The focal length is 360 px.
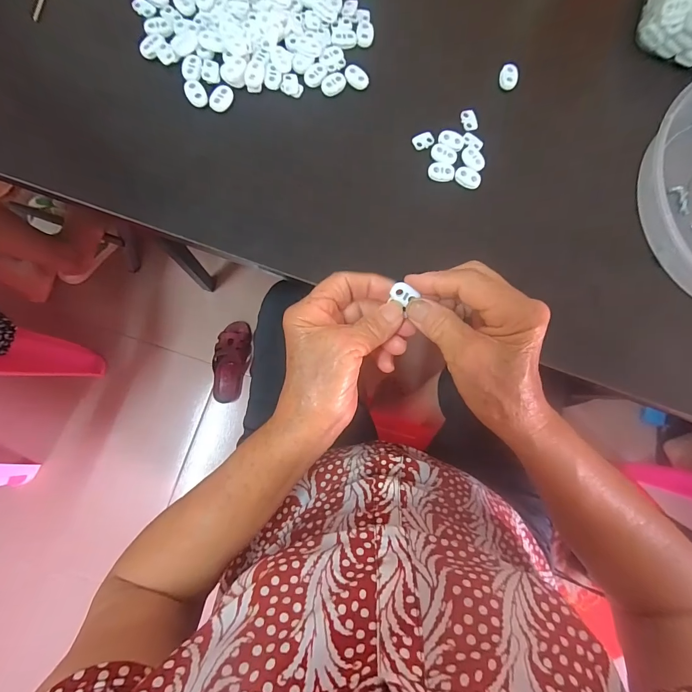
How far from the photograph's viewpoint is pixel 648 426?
3.505ft

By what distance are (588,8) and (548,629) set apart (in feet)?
1.787

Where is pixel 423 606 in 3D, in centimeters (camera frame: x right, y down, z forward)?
(4.4, 15.0, 20.8)

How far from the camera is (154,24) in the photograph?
0.303 metres

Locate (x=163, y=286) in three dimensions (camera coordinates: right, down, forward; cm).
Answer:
(-52.0, -17.0, 103.1)

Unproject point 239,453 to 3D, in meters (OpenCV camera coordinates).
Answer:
(-0.073, 0.074, 0.247)

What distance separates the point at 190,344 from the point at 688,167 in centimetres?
109.8

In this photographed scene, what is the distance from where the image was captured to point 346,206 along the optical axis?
32.2 cm

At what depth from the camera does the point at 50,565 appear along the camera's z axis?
1.030 metres

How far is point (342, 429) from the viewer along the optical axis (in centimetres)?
25.1

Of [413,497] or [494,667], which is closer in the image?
[494,667]

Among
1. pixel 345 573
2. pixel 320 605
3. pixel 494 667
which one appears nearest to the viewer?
pixel 494 667

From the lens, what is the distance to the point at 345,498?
326 millimetres

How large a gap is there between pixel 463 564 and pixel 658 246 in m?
0.314

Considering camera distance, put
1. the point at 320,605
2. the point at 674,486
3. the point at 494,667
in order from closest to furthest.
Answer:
the point at 494,667 → the point at 320,605 → the point at 674,486

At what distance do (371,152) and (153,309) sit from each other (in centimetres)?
91.7

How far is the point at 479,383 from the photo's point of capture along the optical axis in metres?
0.217

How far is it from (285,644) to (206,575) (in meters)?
0.105

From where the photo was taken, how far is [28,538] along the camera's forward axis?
1004 mm

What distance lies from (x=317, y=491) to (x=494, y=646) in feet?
0.625

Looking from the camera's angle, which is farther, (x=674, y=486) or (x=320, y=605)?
(x=674, y=486)

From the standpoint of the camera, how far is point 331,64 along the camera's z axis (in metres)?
0.313
